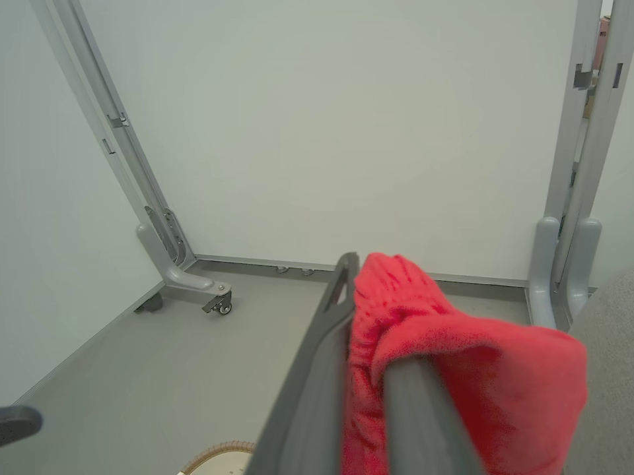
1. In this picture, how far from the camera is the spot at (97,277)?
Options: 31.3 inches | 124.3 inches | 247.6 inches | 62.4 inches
31.3 inches
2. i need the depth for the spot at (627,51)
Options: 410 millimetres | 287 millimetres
410 millimetres
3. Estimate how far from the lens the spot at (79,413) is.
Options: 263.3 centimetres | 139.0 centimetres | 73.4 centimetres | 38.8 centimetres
73.4 centimetres
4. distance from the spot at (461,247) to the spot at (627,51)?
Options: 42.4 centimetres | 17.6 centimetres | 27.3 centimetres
42.4 centimetres
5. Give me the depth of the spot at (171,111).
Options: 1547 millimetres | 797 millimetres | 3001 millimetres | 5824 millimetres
797 millimetres
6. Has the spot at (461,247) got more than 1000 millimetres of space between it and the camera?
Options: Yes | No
No
